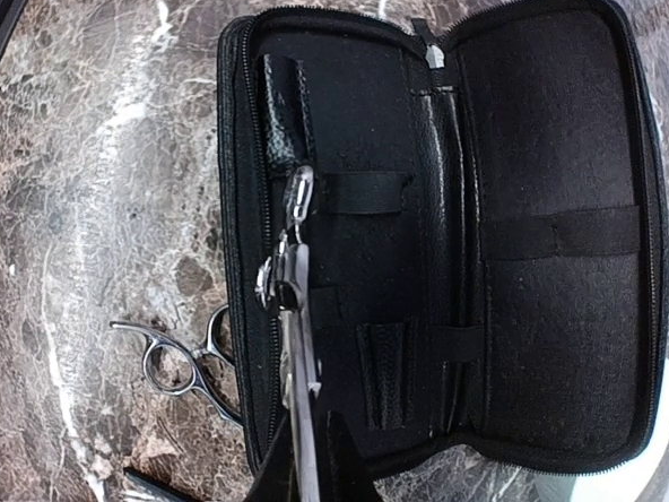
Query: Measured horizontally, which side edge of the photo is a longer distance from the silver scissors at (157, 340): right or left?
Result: right
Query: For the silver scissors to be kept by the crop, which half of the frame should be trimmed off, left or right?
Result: right
